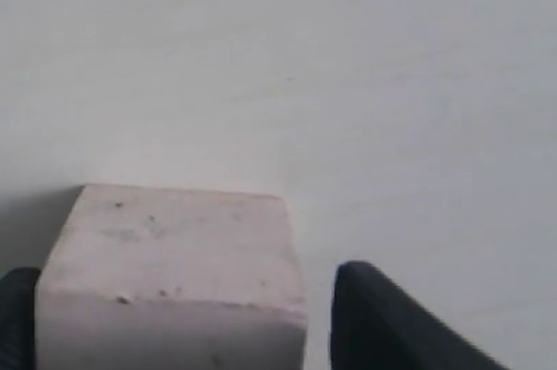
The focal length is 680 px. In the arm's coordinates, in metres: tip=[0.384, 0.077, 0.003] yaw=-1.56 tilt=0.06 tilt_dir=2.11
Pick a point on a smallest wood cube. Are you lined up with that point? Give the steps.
Smallest wood cube: at (173, 320)
Going straight down, the gripper lands at: (191, 317)
Offset right in the picture ≈ -0.003 m
Offset up in the picture ≈ 0.013 m
Picture right, in the arm's axes = (cos(yaw), sin(yaw)) = (cos(-1.56), sin(-1.56)) = (0.011, -1.000)
Picture up, in the arm's axes = (-sin(yaw), cos(yaw)) = (1.000, 0.011)
Move = offset right * picture right + offset up * picture up = -0.003 * (0.011, -1.000) + 0.013 * (1.000, 0.011) = (0.013, 0.003) m
New position = tip + move = (0.384, 0.077) + (0.013, 0.003) = (0.397, 0.080) m
Length of the move = sqrt(0.013^2 + 0.003^2) = 0.013 m
Lined up (within 0.02 m)? 0.013 < 0.02, so yes
